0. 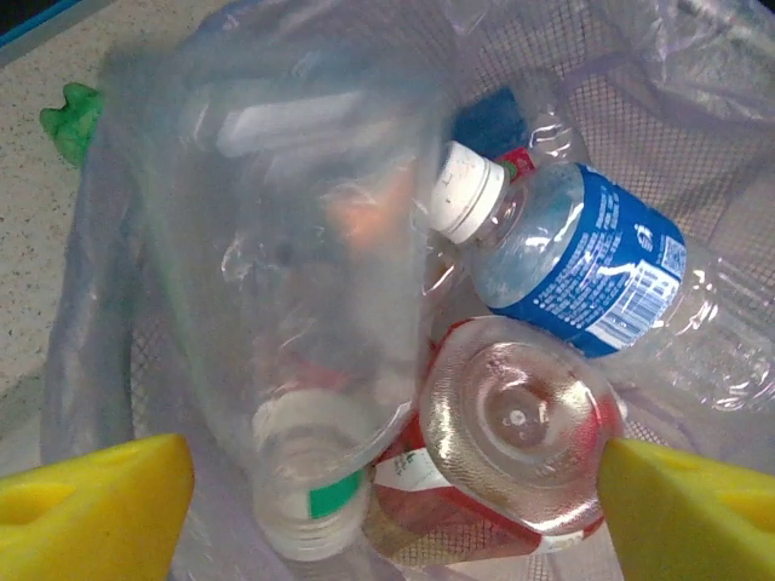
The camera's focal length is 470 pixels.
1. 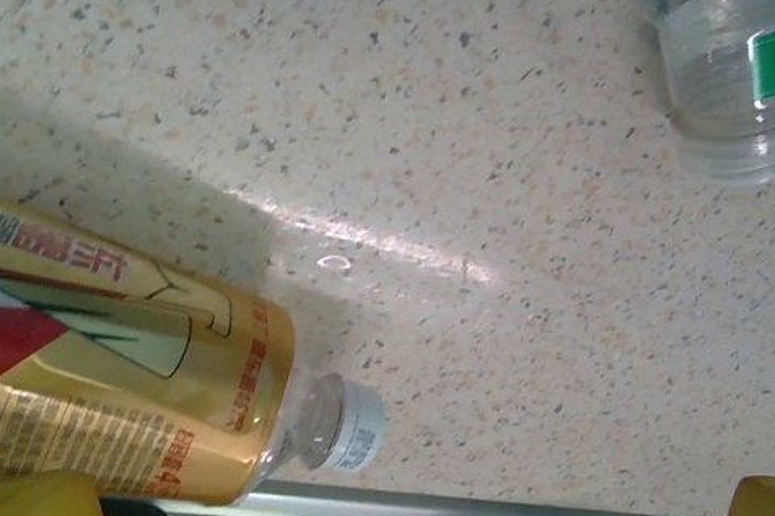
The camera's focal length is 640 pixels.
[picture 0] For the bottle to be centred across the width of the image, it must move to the left.
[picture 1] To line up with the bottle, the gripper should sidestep left.
